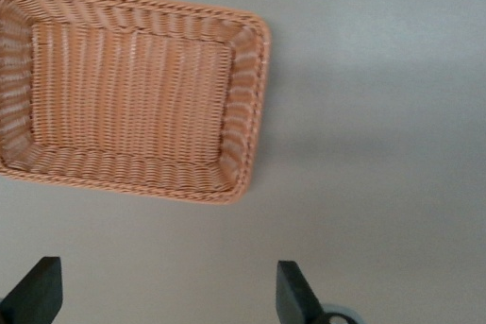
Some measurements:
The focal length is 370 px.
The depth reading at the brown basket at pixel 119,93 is 20.1in.
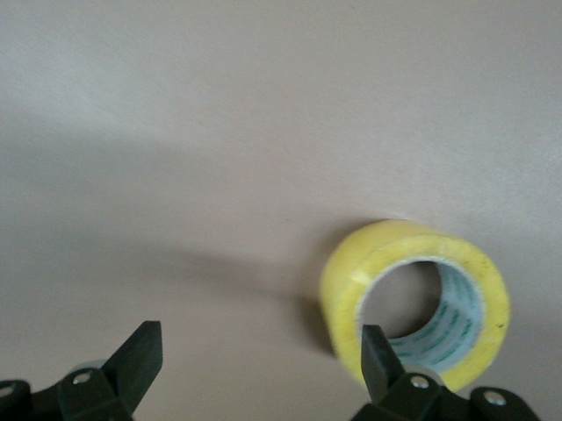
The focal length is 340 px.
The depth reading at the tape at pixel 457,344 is 8.5in.
